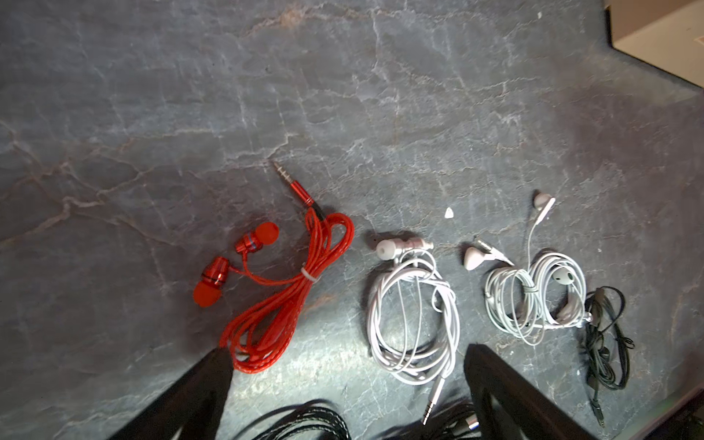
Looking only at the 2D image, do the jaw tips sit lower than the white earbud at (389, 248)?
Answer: yes
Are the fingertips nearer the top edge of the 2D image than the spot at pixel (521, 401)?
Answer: yes
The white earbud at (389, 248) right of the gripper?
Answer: yes
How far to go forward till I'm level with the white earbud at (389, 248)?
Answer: 7.0 cm
